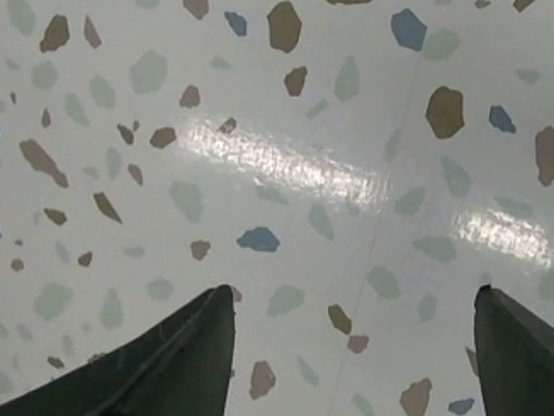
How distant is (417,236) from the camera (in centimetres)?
25.7

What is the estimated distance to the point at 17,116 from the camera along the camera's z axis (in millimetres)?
329

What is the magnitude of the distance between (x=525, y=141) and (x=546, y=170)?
13 millimetres

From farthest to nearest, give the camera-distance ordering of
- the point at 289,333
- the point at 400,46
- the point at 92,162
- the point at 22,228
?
the point at 22,228 → the point at 92,162 → the point at 289,333 → the point at 400,46

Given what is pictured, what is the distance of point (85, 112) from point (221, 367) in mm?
204

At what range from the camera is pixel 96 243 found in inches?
12.88

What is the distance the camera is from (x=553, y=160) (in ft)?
0.750

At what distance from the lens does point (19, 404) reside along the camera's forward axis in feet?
0.283

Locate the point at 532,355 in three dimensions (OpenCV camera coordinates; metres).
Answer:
(0.039, 0.023, 0.098)

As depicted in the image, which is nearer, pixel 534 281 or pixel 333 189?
pixel 534 281

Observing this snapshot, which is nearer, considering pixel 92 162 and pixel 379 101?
pixel 379 101

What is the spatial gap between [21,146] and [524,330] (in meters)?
0.280

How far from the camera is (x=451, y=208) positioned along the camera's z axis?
0.249 meters

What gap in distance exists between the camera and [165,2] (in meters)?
0.281

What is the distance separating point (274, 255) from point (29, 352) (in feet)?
0.522

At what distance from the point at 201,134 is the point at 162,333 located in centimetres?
18.2

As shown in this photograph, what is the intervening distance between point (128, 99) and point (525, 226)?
176mm

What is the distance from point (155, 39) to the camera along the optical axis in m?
0.287

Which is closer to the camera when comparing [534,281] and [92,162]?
[534,281]

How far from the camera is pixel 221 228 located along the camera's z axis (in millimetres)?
295

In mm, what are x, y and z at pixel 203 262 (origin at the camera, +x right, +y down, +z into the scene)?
(-32, 24, 304)

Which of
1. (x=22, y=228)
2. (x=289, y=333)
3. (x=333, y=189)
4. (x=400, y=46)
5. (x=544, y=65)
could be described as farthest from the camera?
(x=22, y=228)

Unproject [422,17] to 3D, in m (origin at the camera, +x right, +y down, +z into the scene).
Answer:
(0.052, -0.069, 0.237)
